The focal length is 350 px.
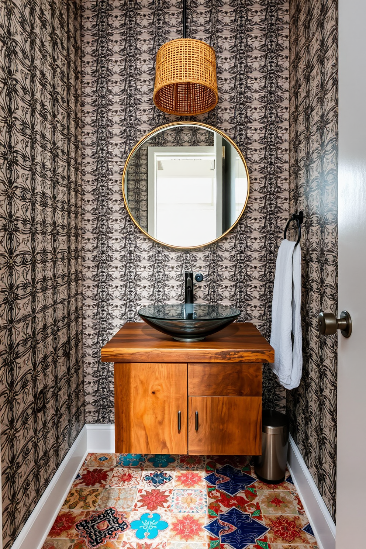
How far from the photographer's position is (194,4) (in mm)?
2037

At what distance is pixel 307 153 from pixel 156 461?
6.05 feet

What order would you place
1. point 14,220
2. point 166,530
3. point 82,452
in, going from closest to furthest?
point 14,220 → point 166,530 → point 82,452

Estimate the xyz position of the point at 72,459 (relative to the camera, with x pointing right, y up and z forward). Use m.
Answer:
(-0.58, -0.97, 1.85)

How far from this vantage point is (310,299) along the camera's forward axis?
1655mm

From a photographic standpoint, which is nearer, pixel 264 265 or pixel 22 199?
pixel 22 199

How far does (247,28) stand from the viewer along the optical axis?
2035 millimetres

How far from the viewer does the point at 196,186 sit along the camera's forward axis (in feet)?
6.71

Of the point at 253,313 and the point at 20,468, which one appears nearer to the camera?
the point at 20,468

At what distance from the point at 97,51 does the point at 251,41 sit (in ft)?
2.96

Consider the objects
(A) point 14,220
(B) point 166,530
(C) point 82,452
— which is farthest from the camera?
(C) point 82,452

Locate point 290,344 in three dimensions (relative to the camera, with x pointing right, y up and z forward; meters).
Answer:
(0.52, -0.34, 1.70)

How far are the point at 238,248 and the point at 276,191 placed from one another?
15.7 inches

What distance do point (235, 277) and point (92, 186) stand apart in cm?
102

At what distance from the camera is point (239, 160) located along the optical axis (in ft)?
6.68

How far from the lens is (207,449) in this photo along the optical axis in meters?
1.66

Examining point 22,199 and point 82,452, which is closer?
point 22,199

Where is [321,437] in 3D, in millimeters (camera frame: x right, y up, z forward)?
(582, -680, 1474)

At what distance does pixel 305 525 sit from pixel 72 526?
1.02 m

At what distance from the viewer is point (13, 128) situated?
4.10ft

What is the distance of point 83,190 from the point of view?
2.12m

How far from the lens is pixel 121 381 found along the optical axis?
1.64 m

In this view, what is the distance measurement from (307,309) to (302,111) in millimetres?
990
